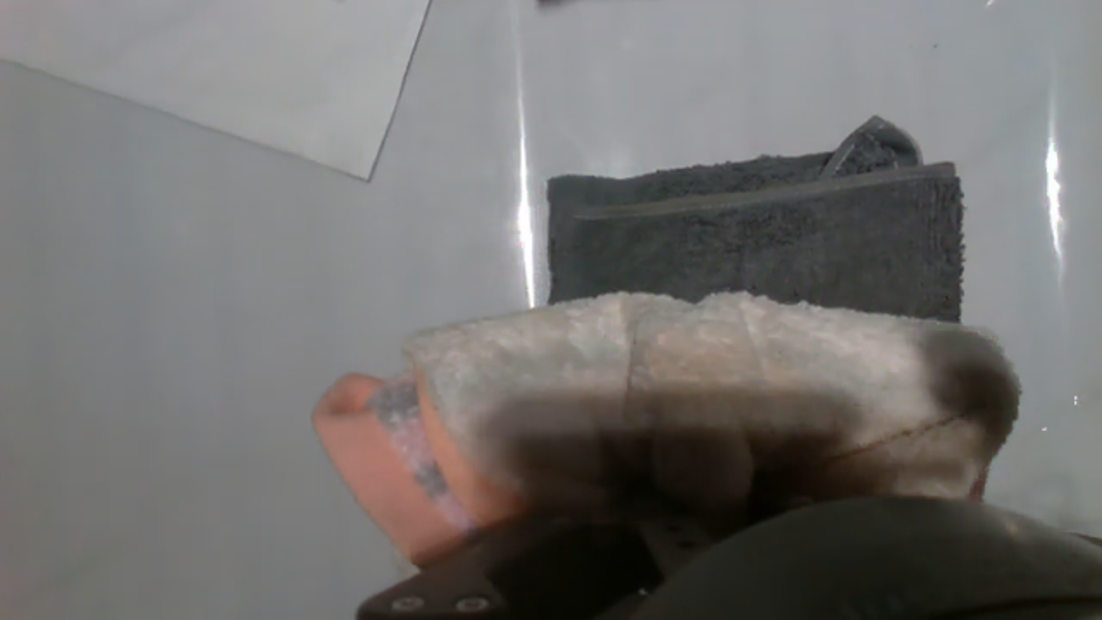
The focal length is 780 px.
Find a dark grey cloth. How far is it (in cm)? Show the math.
Location: (823, 229)
Opposite edges: (549, 203), (960, 222)
Apparent size = √((960 - 549)² + (222 - 203)²) = 411 px
True size ≈ 18.8 cm
Depth = focal length × true size / apparent size = 780 × 18.8 / 411 = 35.7 cm
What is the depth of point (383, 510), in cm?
16.1
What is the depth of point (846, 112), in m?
0.400
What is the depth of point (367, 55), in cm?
39.1
